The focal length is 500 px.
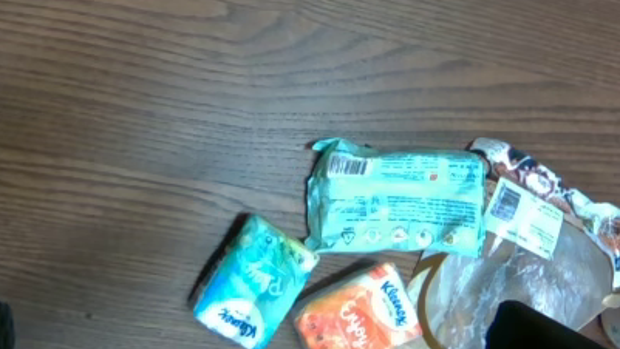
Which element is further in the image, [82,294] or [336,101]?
[336,101]

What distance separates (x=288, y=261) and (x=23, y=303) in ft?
0.554

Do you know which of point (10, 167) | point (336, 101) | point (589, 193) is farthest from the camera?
point (589, 193)

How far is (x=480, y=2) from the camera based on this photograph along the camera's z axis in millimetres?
390

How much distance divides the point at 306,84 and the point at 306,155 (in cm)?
5.0

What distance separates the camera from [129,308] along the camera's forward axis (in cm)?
31.9

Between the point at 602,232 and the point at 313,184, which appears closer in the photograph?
the point at 313,184

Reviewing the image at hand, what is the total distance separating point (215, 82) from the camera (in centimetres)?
33.2

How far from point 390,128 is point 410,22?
0.080 metres

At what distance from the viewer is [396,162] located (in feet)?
1.117

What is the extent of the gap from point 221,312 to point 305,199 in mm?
94

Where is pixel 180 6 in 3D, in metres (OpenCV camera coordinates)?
(-0.087, -0.113, 0.324)

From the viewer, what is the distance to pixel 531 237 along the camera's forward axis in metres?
0.362

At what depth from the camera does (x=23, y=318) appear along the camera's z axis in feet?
0.984

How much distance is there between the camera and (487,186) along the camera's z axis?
1.217 ft

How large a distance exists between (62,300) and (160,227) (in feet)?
0.250

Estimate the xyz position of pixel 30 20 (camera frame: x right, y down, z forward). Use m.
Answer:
(-0.178, -0.098, 0.295)

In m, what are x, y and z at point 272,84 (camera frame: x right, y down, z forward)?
(-0.026, -0.063, 0.344)

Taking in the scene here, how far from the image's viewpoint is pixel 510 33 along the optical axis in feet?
1.306

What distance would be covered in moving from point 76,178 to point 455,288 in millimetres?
267

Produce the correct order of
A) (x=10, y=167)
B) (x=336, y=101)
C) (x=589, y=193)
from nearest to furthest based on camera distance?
(x=10, y=167) → (x=336, y=101) → (x=589, y=193)

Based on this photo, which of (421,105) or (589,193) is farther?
(589,193)

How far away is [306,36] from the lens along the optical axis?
1.149ft
